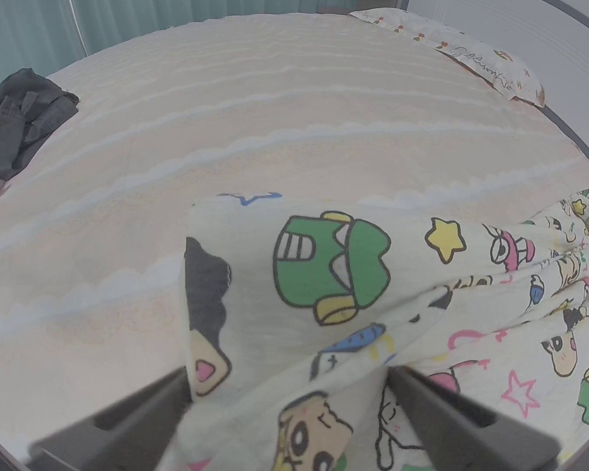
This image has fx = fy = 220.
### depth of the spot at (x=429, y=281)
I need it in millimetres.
Roughly 89 millimetres

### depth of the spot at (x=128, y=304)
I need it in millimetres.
Roughly 87 millimetres

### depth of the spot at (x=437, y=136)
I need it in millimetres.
Roughly 185 millimetres

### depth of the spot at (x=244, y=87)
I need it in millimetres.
Roughly 212 millimetres

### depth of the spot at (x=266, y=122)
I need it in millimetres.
Roughly 170 millimetres

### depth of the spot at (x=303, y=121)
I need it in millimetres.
Roughly 174 millimetres

